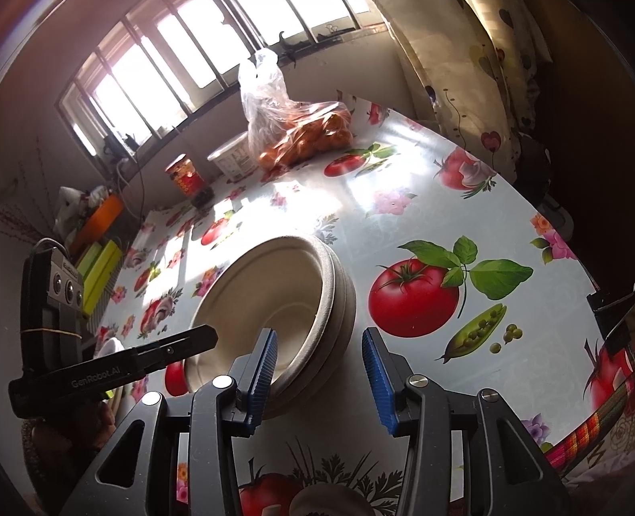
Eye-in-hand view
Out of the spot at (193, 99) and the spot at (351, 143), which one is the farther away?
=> spot at (193, 99)
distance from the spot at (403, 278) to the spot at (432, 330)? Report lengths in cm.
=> 5.1
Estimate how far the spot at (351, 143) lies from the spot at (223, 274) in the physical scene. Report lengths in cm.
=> 33.0
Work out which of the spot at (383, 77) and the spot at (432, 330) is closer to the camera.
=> spot at (432, 330)
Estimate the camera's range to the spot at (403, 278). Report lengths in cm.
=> 18.6
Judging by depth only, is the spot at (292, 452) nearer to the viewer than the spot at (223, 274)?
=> yes
